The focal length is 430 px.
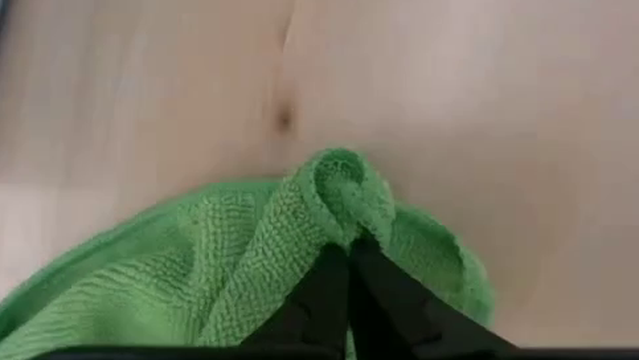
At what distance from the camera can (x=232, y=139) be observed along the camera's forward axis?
12.8 centimetres

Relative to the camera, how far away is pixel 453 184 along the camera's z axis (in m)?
0.115

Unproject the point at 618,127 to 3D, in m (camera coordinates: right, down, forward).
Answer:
(0.074, -0.013, 0.107)

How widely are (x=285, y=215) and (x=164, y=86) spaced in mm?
58

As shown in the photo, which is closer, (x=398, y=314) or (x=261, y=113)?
(x=398, y=314)

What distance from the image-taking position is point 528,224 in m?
0.112

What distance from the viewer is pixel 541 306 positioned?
0.112 metres

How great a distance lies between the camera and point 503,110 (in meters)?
0.112

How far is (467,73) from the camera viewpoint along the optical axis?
0.373ft

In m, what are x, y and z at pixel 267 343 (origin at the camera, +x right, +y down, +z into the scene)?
(-0.007, 0.022, 0.058)

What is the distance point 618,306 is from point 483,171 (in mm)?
47

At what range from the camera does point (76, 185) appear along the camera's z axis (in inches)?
5.49

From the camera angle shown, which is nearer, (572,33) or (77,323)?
(572,33)

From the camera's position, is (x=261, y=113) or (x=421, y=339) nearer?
(x=421, y=339)

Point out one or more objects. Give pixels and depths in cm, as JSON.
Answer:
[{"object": "cloth", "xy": [339, 208], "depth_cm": 11.3}]

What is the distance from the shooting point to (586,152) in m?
0.109

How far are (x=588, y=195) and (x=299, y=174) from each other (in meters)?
0.073

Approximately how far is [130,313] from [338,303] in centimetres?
8.5
